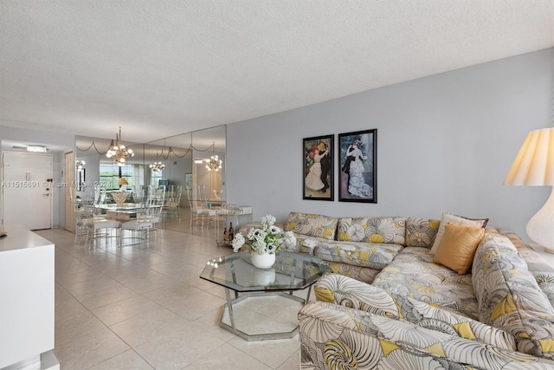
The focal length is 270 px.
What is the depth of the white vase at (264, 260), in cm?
256.4
